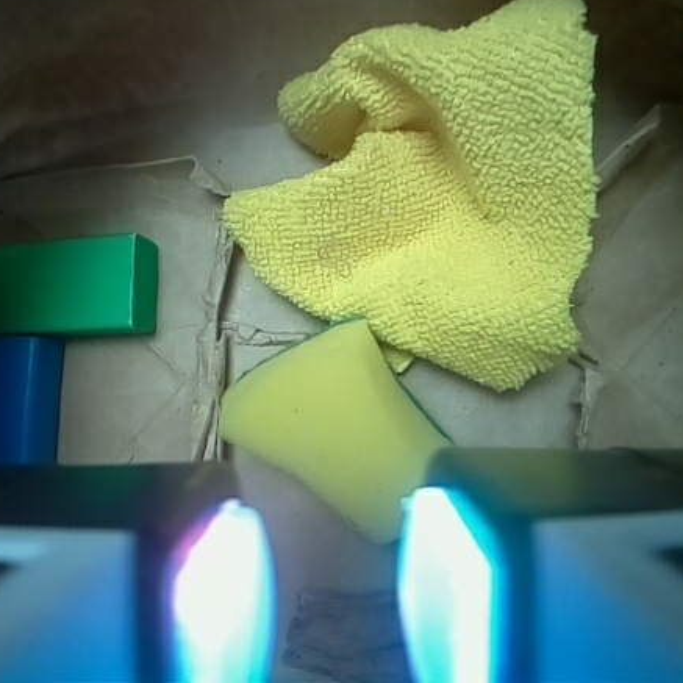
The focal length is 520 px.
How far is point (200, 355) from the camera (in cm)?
16.1
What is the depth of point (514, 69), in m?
0.110
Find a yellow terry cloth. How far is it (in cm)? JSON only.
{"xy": [444, 228], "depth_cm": 13.9}
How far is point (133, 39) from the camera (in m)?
0.151
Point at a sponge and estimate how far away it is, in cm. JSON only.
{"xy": [322, 410], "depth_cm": 13.2}
